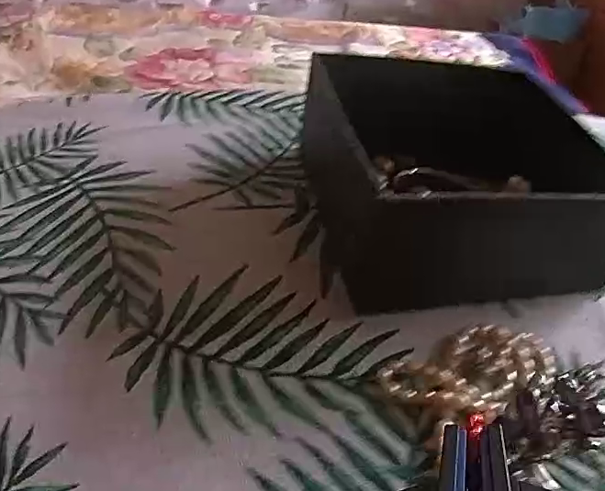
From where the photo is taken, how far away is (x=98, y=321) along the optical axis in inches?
8.08

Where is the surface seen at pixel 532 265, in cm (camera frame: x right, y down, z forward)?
(9.3, 0.8, 21.7)

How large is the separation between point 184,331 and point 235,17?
1282 millimetres

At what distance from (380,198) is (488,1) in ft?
7.244

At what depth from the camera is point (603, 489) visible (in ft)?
0.520

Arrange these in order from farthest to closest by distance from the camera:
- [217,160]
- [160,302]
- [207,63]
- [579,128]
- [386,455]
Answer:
[207,63], [217,160], [579,128], [160,302], [386,455]

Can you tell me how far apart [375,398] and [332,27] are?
4.254 feet

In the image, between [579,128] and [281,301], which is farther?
[579,128]

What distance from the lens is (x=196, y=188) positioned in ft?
0.900

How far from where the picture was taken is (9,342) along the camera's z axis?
193 millimetres

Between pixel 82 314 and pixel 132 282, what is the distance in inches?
1.00

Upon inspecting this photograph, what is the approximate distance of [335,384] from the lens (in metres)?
0.191

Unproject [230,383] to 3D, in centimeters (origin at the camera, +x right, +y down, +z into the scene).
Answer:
(-2.6, 4.5, 18.8)

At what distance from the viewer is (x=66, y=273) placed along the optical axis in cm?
22.3

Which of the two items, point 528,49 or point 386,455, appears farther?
point 528,49

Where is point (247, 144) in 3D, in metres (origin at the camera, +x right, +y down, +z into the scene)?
(-0.032, -0.055, 0.310)

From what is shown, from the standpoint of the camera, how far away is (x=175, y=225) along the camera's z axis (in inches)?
9.90

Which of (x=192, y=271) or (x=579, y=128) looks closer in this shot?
(x=192, y=271)

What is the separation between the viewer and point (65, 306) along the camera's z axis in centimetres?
20.9

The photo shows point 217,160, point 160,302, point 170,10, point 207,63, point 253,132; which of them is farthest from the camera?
point 170,10

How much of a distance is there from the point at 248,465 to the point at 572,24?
1974mm

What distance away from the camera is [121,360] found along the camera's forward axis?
0.192 meters

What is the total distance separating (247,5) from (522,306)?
1.993 metres
